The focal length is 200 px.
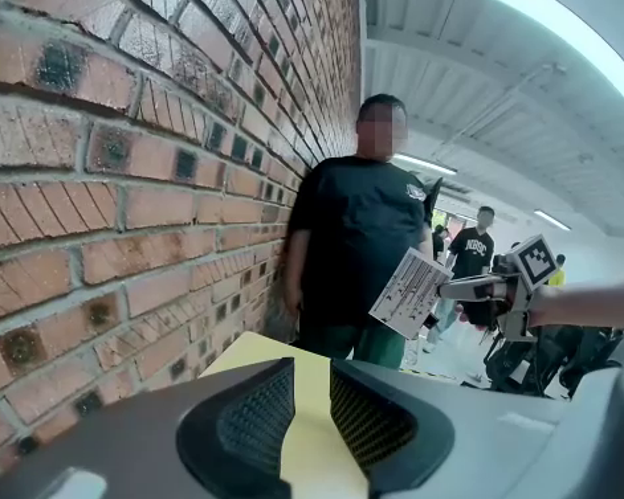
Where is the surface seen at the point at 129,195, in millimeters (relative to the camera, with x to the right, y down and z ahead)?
(-205, -65, 176)

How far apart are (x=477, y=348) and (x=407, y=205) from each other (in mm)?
2892

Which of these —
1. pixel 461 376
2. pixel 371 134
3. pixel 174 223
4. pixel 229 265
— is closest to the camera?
pixel 174 223

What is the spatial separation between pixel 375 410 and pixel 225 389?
0.060 metres

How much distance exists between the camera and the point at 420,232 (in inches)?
28.22

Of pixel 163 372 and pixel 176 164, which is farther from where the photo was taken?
pixel 163 372

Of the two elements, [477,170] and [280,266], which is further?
[477,170]

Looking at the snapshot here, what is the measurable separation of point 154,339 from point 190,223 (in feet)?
0.641

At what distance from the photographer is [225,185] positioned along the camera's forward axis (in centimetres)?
34.9

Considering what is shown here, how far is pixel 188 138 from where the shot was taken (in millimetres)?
235

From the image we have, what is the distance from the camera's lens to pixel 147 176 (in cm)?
19.2

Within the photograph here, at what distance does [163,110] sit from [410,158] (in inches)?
153.26

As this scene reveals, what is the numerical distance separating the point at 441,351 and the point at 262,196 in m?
2.609

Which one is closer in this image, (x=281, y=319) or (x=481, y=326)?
(x=481, y=326)

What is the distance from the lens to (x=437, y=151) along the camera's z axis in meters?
3.064

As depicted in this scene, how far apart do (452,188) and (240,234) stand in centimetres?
476.8

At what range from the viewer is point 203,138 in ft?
0.855

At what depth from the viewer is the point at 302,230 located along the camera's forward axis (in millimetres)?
763

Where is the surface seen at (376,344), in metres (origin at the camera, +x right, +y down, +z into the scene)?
(0.261, 0.377, 0.723)

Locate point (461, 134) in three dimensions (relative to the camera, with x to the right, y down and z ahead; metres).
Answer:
(2.276, -1.803, 2.447)

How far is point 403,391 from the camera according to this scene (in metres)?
0.062

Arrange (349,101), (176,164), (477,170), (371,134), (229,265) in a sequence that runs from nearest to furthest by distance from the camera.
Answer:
(176,164), (229,265), (371,134), (349,101), (477,170)

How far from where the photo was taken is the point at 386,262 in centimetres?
66.8
